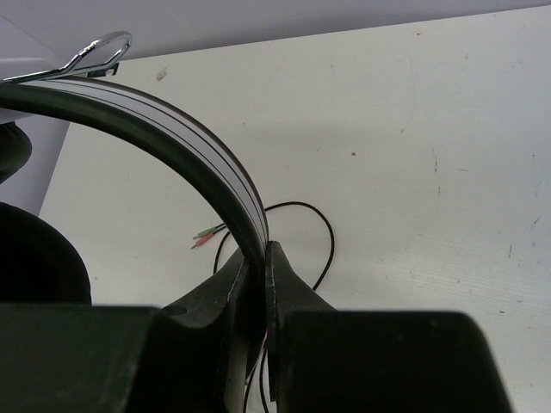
Prompt: how far away is the surface at (300, 16) from the surface at (442, 90)
Give it in cm.
Response: around 26.4 cm

Prompt: Could you estimate how far the surface at (442, 90) is from the camera, in cm?
Response: around 46.4 cm

Prompt: Which of these two is further from the camera: the surface at (300, 16), the surface at (387, 352)?
Response: the surface at (300, 16)

Prompt: Give me the range from the camera to the surface at (377, 63). Give it in cm.
Response: around 51.6 cm

Prompt: The surface at (298, 290) — depth, in cm?
Response: around 8.9 cm

Prompt: What's the camera's distance to the surface at (532, 80), in cm?
Response: around 42.1 cm

Prompt: Does the surface at (278, 257) lie beyond 27 cm of the camera? True or false?
Response: false

Prompt: What's the straight distance from the surface at (532, 80) over to the surface at (377, 63), in cm?
Response: around 20.3 cm

